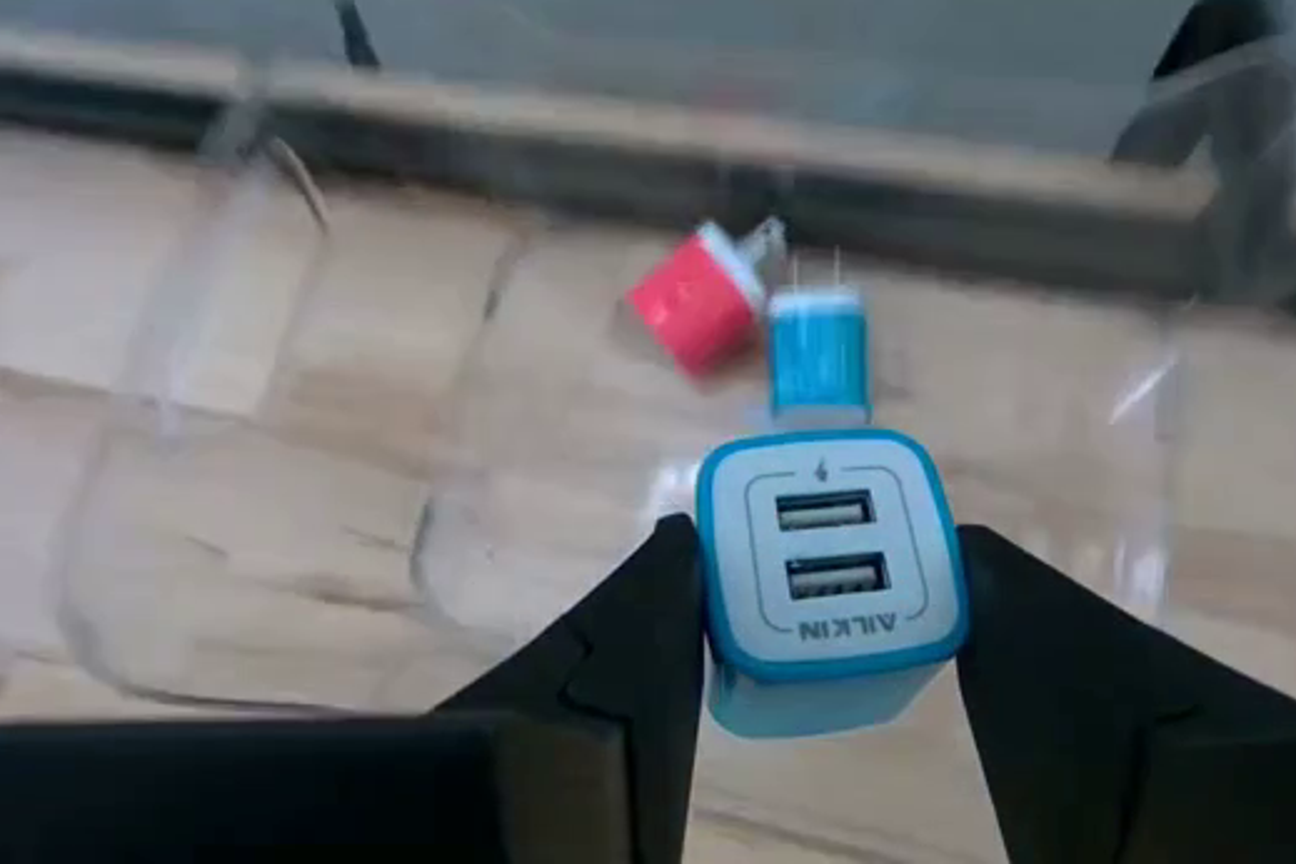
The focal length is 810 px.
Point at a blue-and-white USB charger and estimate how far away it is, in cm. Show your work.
Position in the image: (835, 573)
Endpoints: (824, 433), (843, 727)
Apparent span = √((843 - 824)² + (727 - 433)²) = 295 px
Physical span ≈ 3.9 cm
Distance = focal length · physical span / apparent span = 810 · 3.9 / 295 = 10.7 cm
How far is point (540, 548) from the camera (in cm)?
26.1
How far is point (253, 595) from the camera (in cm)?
26.9
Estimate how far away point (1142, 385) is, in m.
0.250
